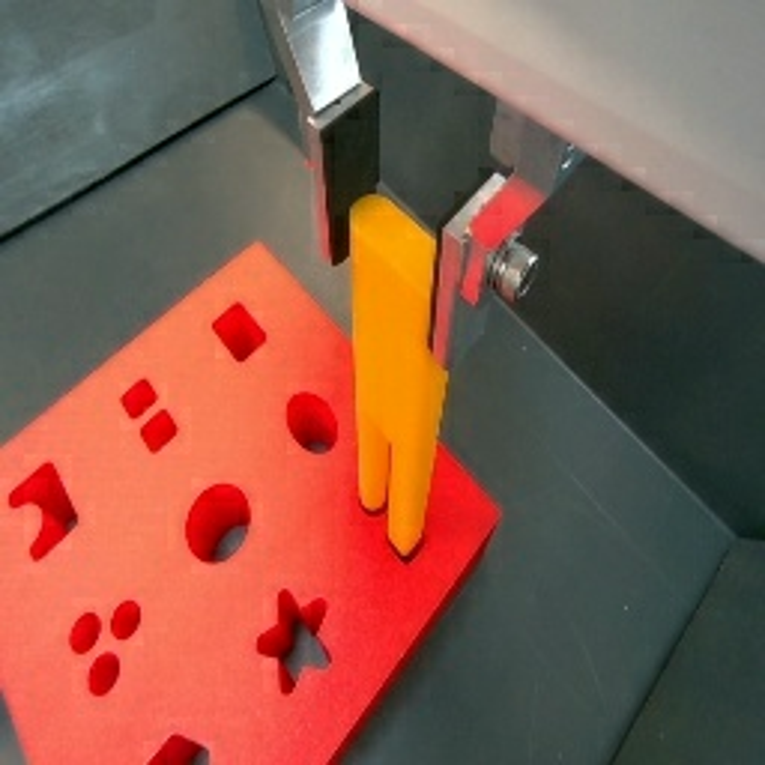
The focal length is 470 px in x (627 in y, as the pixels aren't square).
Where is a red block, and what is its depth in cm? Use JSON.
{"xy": [165, 548], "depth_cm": 25.3}
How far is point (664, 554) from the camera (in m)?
0.303
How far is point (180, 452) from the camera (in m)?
0.278
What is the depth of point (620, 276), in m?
0.305
